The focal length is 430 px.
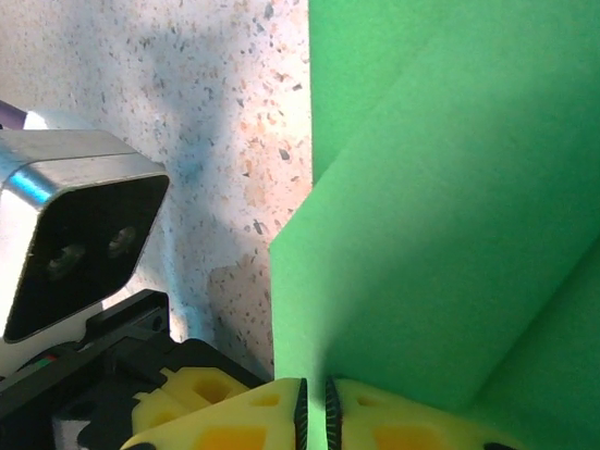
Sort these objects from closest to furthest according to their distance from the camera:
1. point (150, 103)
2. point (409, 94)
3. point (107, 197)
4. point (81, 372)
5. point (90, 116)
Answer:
point (409, 94) < point (107, 197) < point (81, 372) < point (150, 103) < point (90, 116)

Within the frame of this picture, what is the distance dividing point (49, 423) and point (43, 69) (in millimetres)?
274

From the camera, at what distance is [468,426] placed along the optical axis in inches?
2.55

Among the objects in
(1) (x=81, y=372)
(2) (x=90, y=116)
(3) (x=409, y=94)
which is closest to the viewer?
(3) (x=409, y=94)

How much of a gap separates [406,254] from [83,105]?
0.235 metres

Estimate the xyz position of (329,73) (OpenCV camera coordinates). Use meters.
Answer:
(0.005, -0.027, 0.076)

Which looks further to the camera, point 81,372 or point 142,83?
point 142,83

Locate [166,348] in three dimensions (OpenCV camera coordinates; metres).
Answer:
(-0.042, 0.039, 0.134)

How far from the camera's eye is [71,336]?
0.141 metres

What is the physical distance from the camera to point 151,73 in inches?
6.54

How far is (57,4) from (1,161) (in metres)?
0.207

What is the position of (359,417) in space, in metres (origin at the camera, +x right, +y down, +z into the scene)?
(0.010, 0.032, 0.069)

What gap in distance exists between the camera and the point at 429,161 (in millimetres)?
63

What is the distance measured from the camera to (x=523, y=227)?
57 millimetres

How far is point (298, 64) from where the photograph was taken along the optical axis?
0.103 meters

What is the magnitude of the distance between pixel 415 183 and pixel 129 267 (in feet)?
0.300

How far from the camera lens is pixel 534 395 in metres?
0.065

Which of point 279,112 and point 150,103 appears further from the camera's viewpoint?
point 150,103

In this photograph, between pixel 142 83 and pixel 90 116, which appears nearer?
pixel 142 83

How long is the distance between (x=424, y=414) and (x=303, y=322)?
0.031 meters

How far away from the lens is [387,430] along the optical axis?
6.6cm

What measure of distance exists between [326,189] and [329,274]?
0.055ft

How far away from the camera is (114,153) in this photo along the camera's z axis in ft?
0.353
